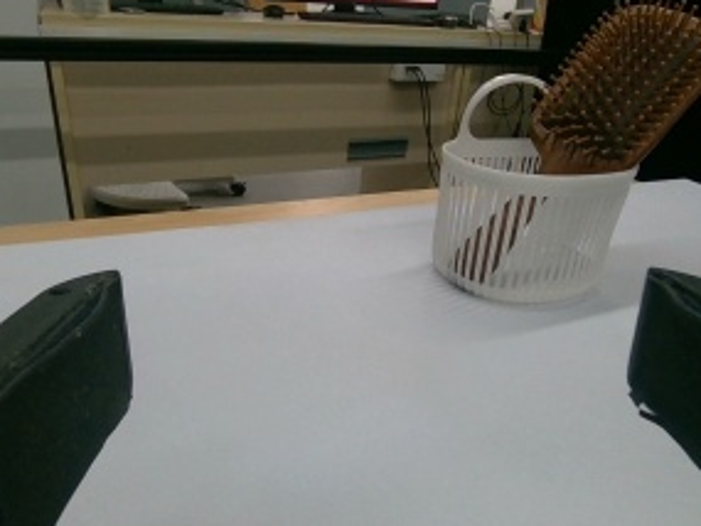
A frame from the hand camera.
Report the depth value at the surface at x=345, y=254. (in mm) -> 430 mm.
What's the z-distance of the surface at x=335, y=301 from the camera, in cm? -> 36.2 cm.
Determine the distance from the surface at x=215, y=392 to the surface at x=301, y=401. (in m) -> 0.044 m.
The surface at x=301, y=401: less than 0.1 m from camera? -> No.
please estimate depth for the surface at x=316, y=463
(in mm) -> 234 mm.
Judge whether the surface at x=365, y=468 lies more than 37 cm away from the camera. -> No.
